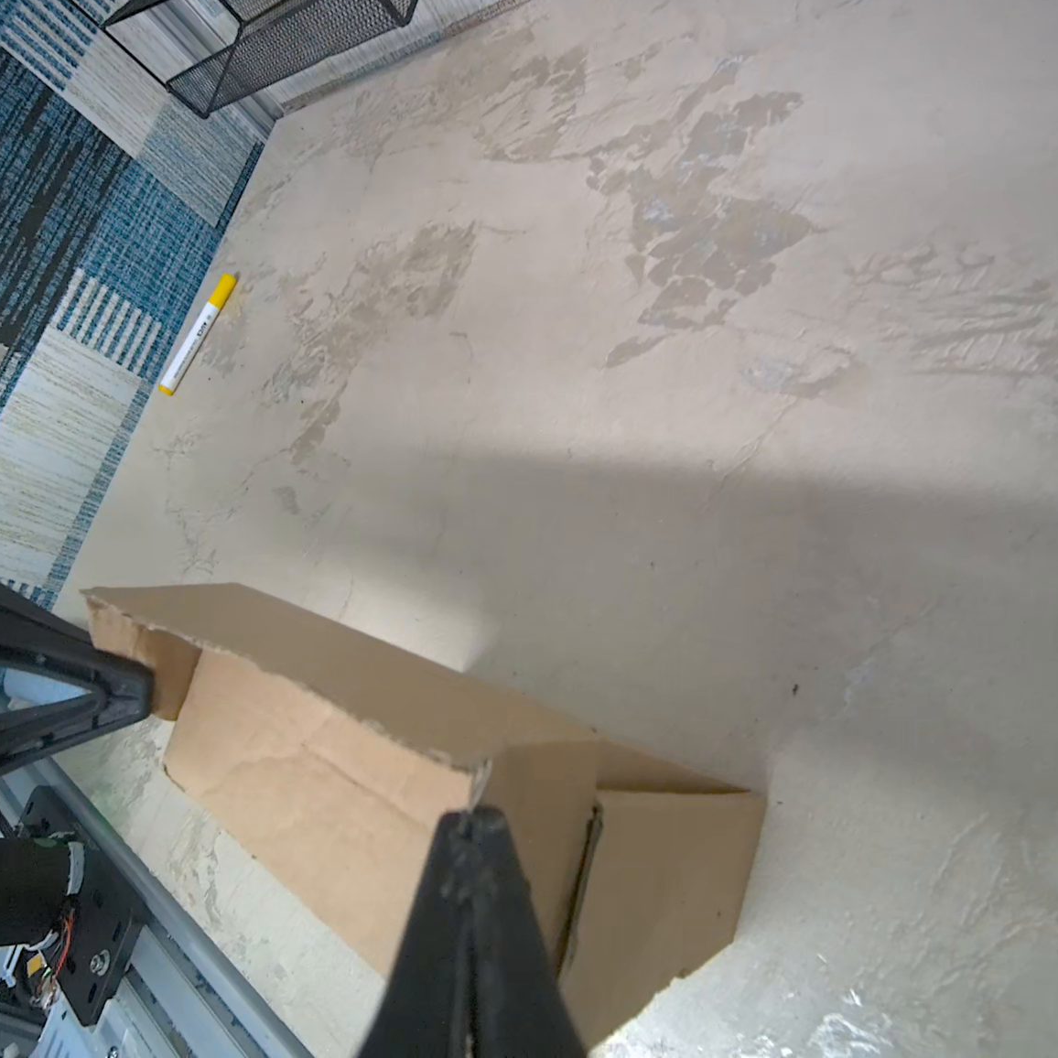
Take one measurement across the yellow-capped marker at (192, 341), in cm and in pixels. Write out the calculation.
Actual span ≈ 14.0 cm
Edges: (163, 392), (231, 275)
Span in pixels = √((231 - 163)² + (392 - 275)²) = 135 px
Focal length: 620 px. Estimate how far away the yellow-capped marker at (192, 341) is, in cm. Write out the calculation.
Distance from the camera = focal length · actual span / span in pixels = 620 · 14.0 / 135 = 64.3 cm
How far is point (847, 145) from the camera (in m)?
0.319
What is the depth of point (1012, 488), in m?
0.231
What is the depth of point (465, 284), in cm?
45.3
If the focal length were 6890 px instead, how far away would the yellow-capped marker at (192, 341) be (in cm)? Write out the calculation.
Distance from the camera = focal length · actual span / span in pixels = 6890 · 14.0 / 135 = 714.5 cm
